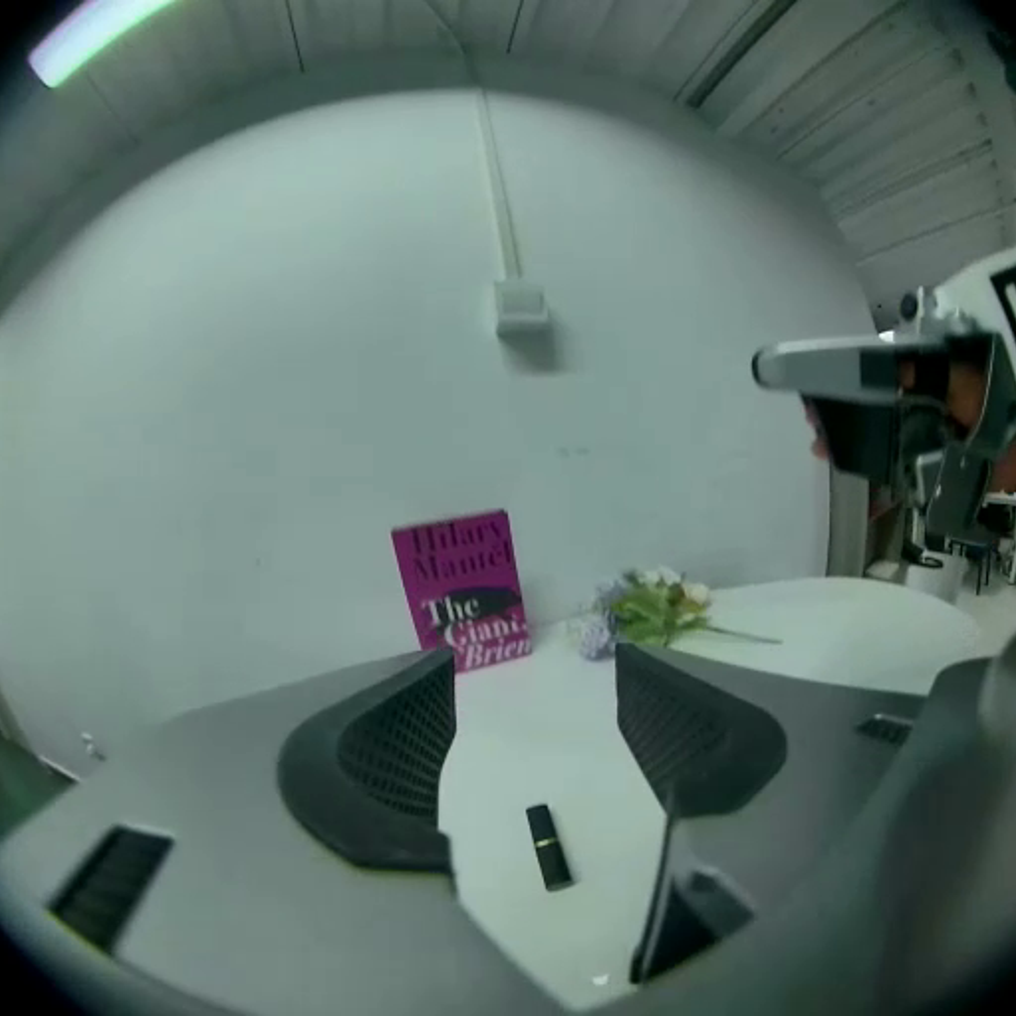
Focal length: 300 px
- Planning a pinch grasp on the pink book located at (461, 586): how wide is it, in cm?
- 16.0 cm.
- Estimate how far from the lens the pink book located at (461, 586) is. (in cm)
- 40.3 cm.
